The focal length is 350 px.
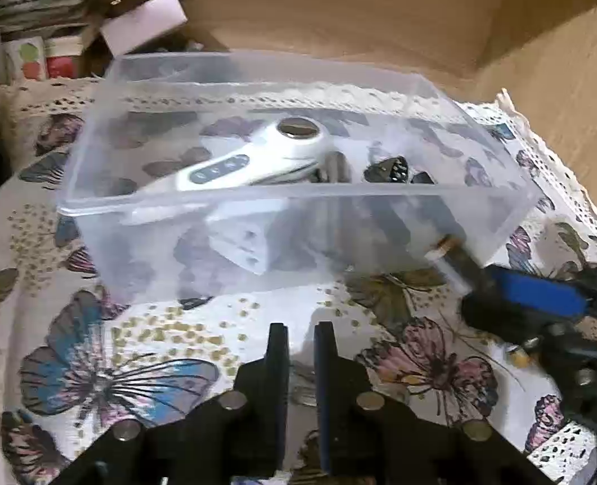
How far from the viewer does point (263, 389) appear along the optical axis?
0.275 ft

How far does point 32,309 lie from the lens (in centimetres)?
14.0

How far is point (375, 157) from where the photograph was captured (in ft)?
0.992

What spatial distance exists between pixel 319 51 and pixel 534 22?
1.020ft

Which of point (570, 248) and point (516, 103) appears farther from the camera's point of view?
point (516, 103)

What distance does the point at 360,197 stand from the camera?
14.2 cm

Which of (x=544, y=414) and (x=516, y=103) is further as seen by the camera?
(x=516, y=103)

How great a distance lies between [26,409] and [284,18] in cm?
41.4

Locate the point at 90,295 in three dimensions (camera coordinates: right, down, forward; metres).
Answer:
(-0.109, 0.027, 0.157)

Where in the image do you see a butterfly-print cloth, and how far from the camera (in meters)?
[123, 333], 0.149 meters

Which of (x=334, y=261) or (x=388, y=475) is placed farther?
(x=334, y=261)

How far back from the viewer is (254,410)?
7.6 cm

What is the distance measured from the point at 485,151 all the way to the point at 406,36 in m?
0.269

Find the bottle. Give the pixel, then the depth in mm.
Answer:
(452,260), 153 mm

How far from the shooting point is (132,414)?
126mm

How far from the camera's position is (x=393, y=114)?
31.9cm

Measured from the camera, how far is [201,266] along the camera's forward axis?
153 mm

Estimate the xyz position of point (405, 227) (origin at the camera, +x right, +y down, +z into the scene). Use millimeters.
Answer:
(55, -8, 173)

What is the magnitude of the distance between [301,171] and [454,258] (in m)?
0.123

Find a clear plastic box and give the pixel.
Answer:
(494, 221)
